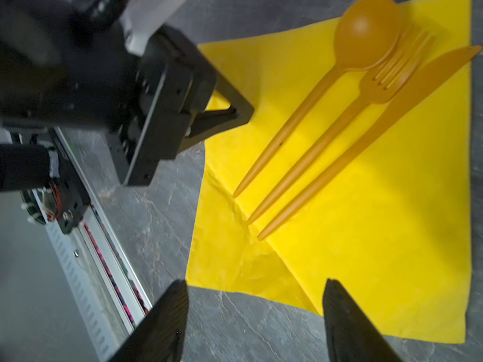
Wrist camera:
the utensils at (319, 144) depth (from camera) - 19 cm
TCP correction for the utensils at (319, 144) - right 5 cm and up 0 cm
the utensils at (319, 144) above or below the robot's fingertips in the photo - above
